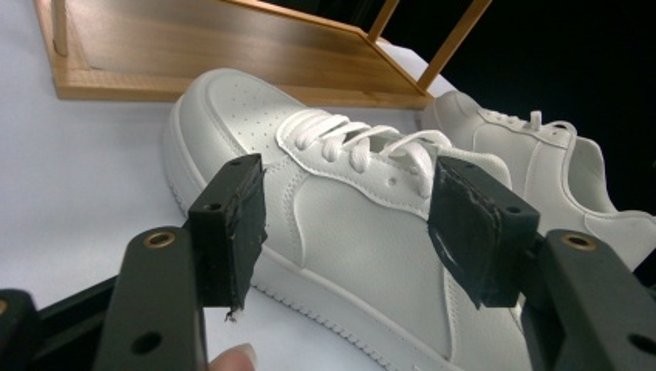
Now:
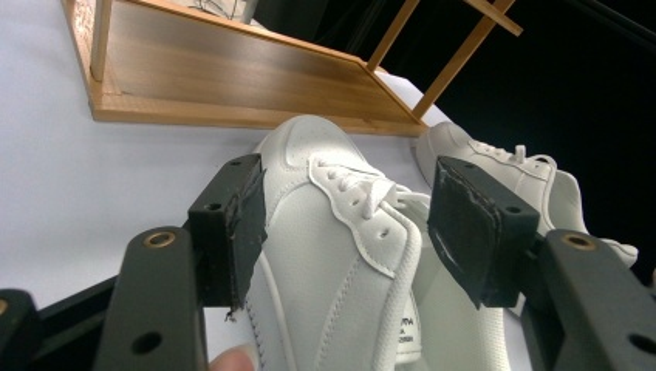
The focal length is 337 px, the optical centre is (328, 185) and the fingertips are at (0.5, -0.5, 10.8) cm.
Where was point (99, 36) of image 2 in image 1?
[55, 2]
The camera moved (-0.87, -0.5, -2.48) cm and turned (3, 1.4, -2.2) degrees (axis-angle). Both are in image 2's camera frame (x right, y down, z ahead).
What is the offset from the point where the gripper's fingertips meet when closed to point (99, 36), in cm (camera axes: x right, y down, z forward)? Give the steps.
Match in image 1: (55, 2)
Lens distortion: small
With the camera's turn undone = (55, 2) rotated by (-3, -1.4, 2.2) degrees = (56, 11)
Shift in x = 56 - 99 = -43 px
Pixels from centre = 56 - 328 = -272 px
Depth = (focal length * move right - pixels from centre * move ahead) / shift = (337 * (-0.87) - (-272) * (-2.48)) / (-43) = (-293.19 - 674.56) / (-43) = -967.75 / (-43) = 22.5 cm
Right of the camera ≈ -15.4 cm
Down from the camera ≈ -10.1 cm
From the fingertips = (right, down, depth) - fingertips = (-15.4, -10.1, 22.5) - (0.5, -0.5, 10.8) = (-15.9, -9.6, 11.7) cm
Would closing now pinch that exact spot? no
